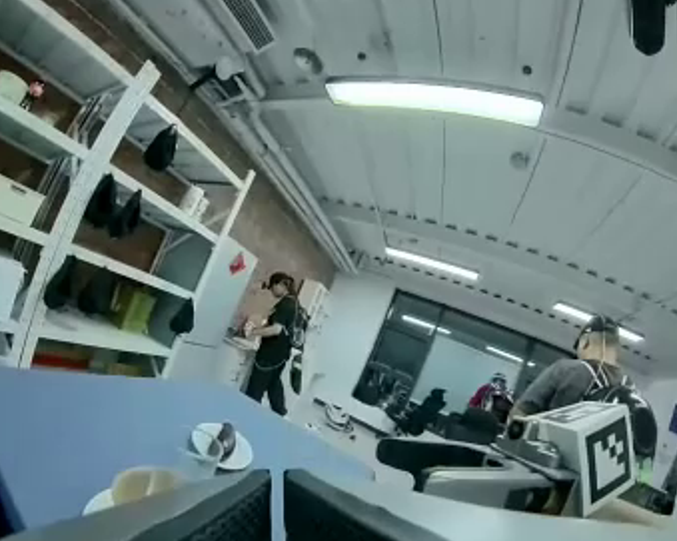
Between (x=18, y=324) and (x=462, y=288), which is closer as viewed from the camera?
(x=18, y=324)

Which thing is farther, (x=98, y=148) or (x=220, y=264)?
(x=220, y=264)

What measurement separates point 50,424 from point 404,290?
213.74 inches

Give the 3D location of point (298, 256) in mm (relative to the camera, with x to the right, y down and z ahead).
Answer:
(-559, -207, 4303)

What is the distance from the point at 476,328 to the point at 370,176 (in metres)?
3.379

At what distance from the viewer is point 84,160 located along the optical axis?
1.009 metres

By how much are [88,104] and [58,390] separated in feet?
6.002

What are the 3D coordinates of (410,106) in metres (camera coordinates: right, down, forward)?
(0.435, -0.945, 1.716)

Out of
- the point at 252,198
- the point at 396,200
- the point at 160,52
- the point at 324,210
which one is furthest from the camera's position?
the point at 324,210

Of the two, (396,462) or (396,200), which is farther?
(396,200)

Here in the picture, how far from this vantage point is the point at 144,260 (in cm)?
200.4

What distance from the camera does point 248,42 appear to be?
1.648 meters

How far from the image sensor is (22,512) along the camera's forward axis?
4.97 inches

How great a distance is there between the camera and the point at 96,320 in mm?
1461

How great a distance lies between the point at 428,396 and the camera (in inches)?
179.96

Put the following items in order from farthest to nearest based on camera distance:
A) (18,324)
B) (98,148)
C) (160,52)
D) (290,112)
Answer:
(290,112) → (160,52) → (98,148) → (18,324)

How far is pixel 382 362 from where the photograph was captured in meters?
5.176

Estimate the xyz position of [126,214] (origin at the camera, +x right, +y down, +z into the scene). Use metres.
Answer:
(-0.989, -0.306, 1.227)

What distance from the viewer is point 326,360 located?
517.5 cm

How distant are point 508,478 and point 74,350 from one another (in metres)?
2.261

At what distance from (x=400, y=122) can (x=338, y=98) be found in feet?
2.472

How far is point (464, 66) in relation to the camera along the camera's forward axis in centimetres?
169.7

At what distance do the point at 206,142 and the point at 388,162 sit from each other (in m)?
1.676
